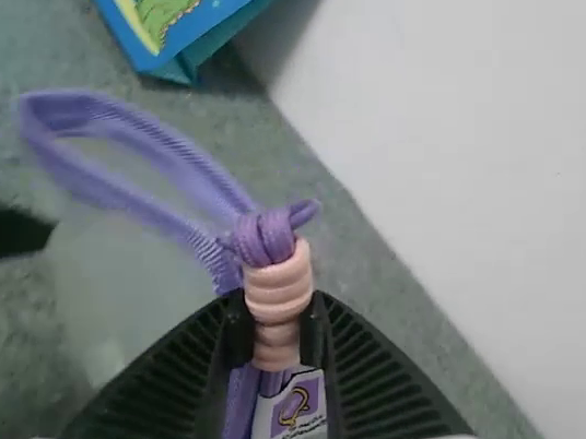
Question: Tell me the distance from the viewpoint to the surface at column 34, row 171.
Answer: 385 millimetres

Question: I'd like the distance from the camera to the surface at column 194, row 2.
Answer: 489 millimetres

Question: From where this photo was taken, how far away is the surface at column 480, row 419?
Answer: 425 millimetres

